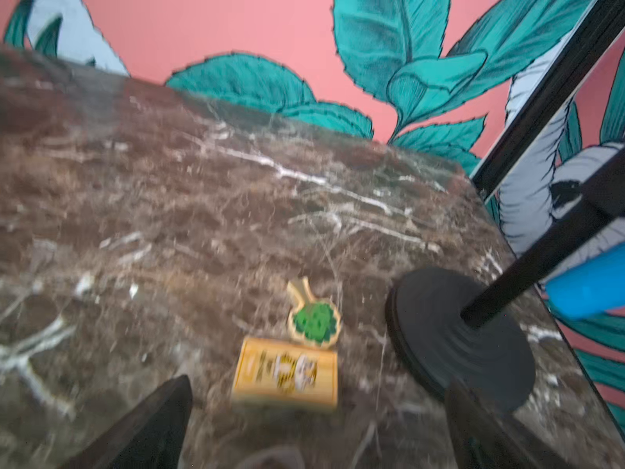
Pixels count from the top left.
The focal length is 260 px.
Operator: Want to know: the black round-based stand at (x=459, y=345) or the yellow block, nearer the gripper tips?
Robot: The yellow block.
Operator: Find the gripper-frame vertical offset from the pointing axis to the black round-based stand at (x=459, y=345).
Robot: 6.7 cm down.
